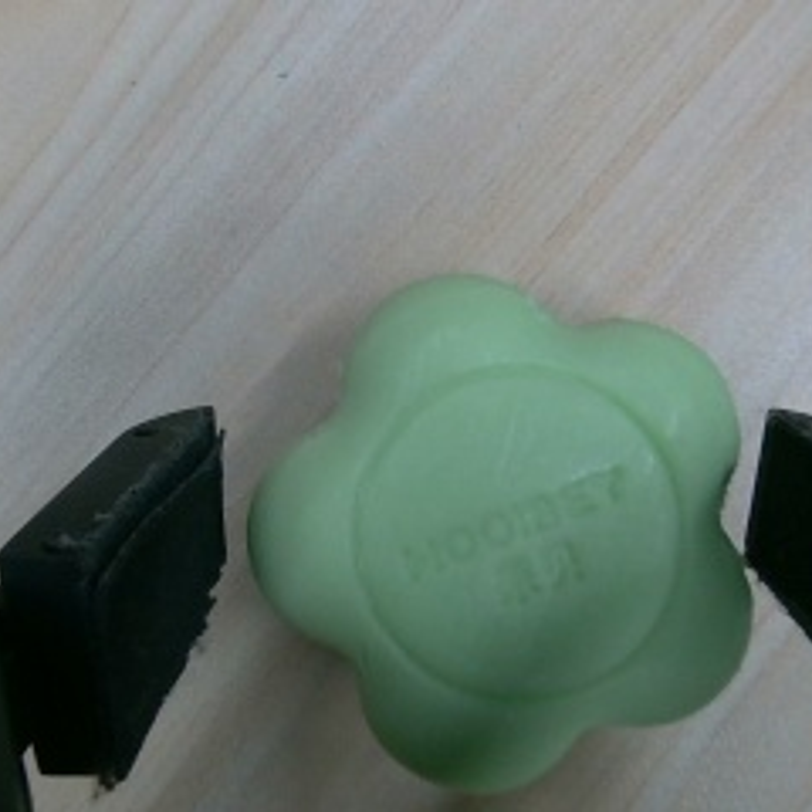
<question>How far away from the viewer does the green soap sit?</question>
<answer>8.6 centimeters</answer>
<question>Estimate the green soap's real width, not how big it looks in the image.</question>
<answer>5.8 centimeters</answer>
